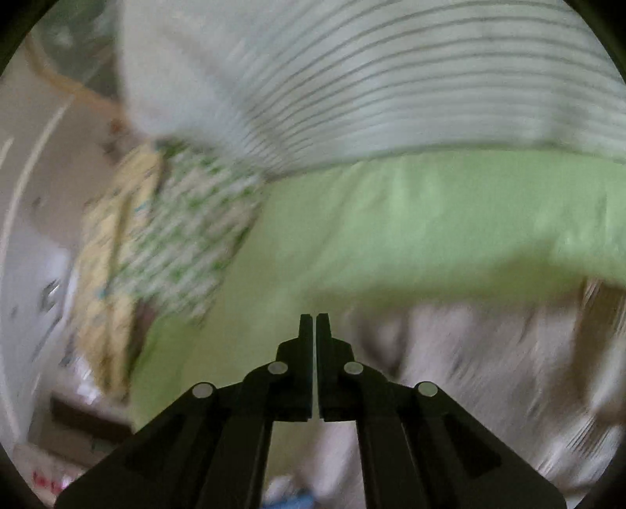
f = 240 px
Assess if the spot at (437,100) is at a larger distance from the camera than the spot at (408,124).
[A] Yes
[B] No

B

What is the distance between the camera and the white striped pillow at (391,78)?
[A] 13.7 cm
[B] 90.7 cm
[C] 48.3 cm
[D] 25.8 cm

A

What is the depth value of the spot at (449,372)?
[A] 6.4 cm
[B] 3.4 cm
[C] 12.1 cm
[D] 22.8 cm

C

